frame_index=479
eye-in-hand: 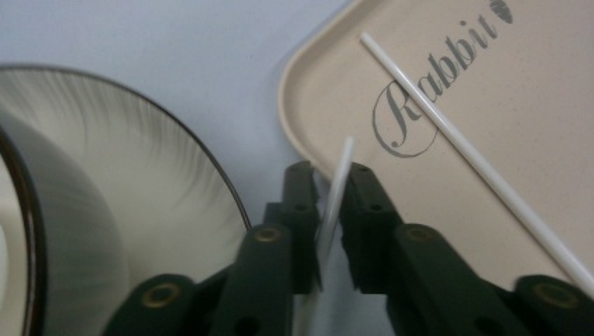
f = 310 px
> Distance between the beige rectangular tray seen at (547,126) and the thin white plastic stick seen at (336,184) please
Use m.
About 0.107 meters
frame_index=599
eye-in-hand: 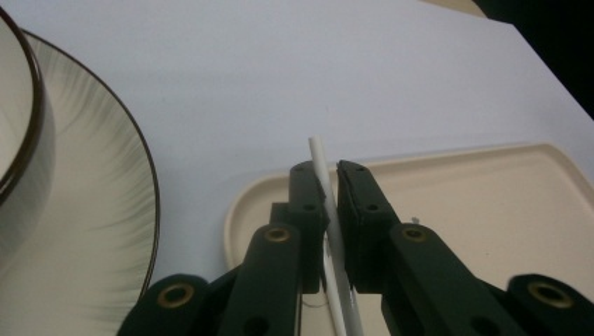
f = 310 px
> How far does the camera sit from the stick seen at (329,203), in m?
About 0.094 meters
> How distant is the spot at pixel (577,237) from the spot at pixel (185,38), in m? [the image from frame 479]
About 0.192 meters
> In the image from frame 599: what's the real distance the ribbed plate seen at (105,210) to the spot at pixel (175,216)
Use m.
About 0.030 meters
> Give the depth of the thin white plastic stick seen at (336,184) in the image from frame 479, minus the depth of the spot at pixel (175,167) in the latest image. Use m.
-0.058 meters
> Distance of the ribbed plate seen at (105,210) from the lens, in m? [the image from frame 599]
About 0.121 meters
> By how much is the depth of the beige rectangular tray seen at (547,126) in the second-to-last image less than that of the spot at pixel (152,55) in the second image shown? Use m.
0.049 meters
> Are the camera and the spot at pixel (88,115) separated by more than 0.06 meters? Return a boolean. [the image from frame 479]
True
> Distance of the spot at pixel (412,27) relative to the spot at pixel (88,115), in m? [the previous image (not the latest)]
About 0.147 meters
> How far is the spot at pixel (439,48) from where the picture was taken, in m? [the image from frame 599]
About 0.358 meters
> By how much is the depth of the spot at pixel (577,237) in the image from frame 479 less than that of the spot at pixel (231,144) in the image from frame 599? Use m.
0.054 meters
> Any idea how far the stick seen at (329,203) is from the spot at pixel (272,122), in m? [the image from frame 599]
About 0.112 meters
